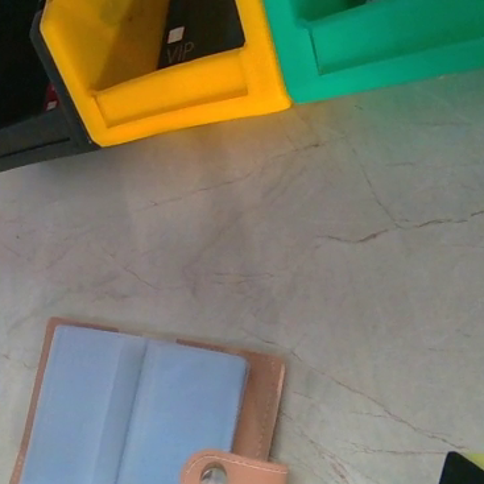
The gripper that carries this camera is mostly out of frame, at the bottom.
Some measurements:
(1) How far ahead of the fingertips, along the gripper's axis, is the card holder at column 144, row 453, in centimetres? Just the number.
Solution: 11.3
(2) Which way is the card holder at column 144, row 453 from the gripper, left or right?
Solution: left
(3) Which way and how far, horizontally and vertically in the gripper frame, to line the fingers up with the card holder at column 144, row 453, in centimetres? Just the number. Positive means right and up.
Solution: (-1.6, -10.2)
